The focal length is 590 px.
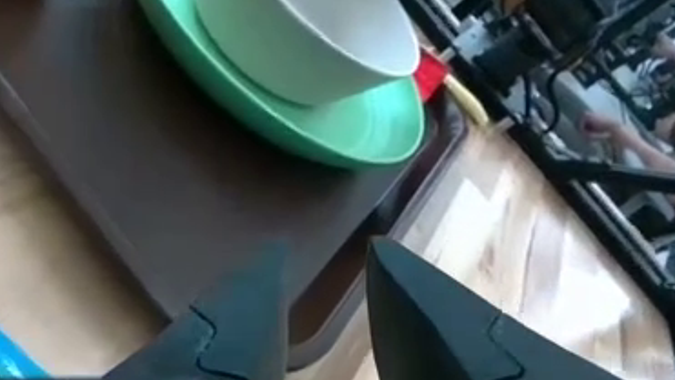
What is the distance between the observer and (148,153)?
28.2 cm

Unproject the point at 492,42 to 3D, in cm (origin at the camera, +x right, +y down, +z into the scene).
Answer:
(20.8, -20.1, 81.5)

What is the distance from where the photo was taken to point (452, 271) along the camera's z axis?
447 mm

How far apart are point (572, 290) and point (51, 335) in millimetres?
519

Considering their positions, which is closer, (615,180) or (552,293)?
(552,293)

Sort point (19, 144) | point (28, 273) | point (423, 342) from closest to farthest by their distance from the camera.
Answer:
point (423, 342)
point (28, 273)
point (19, 144)

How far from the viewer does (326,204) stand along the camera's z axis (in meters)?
0.368

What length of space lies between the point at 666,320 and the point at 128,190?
72.8cm

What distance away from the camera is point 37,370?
0.192 metres

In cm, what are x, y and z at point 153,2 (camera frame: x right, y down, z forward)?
(-9.8, -10.0, 30.3)

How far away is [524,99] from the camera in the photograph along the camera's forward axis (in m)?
0.768

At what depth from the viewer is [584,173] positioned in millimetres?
748

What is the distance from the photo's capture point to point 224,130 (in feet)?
1.105

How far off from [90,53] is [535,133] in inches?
23.22

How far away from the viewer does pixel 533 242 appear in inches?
23.80

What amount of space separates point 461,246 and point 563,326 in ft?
0.442

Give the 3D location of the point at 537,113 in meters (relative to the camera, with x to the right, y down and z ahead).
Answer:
(0.254, -0.099, 0.778)

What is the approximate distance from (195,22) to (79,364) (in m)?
0.231

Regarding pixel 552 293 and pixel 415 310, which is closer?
pixel 415 310

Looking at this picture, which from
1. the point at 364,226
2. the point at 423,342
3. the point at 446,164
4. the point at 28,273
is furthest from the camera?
the point at 446,164

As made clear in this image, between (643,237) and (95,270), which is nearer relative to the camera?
(95,270)

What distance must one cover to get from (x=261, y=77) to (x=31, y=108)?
145 mm

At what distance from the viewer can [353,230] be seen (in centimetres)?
37.3
